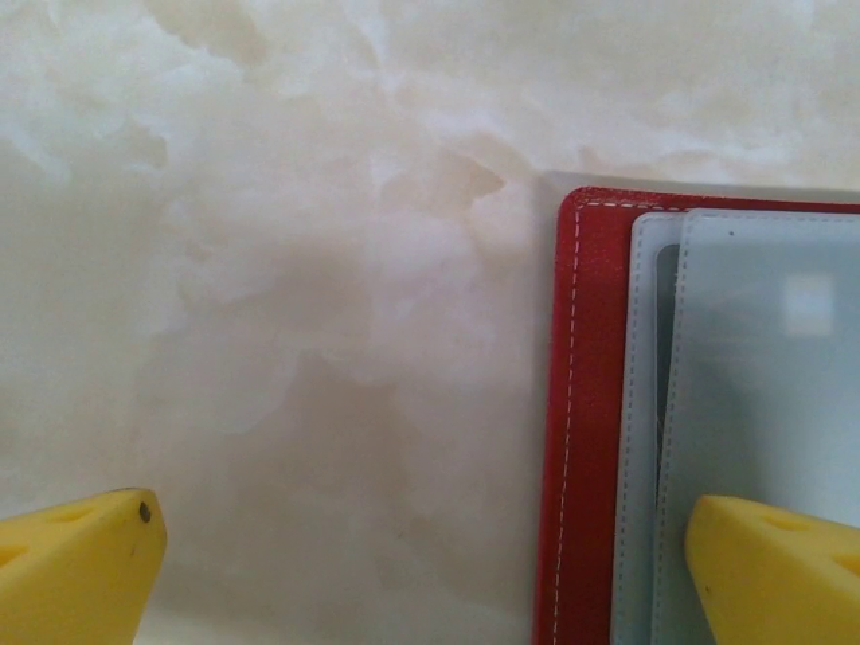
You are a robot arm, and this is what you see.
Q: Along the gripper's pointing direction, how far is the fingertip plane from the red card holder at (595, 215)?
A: 1.2 inches
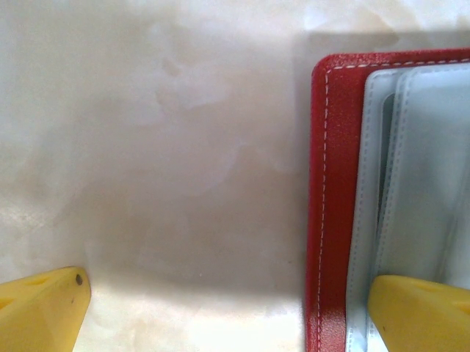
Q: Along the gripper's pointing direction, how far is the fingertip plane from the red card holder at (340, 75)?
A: 0.3 inches
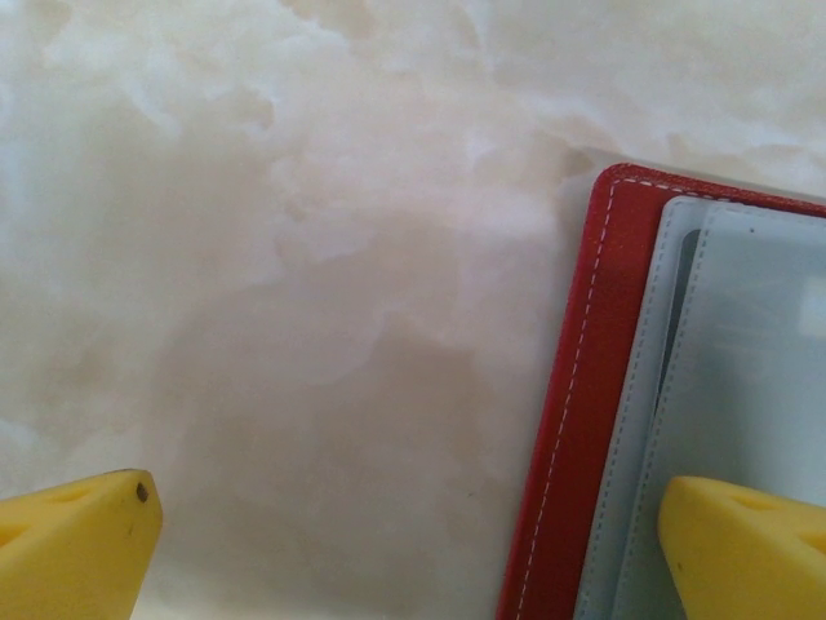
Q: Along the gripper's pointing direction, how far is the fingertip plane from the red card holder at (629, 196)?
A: 1.0 inches
